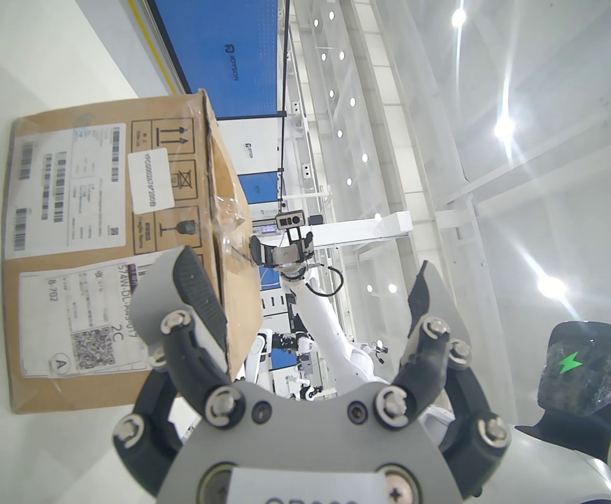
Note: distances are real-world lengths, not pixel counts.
**What distance is there between the spot at (x=465, y=56) and the spot at (x=419, y=96)?**
~1.21 metres

**In the actual world, the spot at (x=355, y=2) is how far from the spot at (x=317, y=220)?**
~5.54 metres

**What's the distance to the spot at (x=465, y=56) from the camera position?**
~3.80 metres

**Can you tell how far the spot at (x=419, y=96) is from the camera?**
~4.95 metres

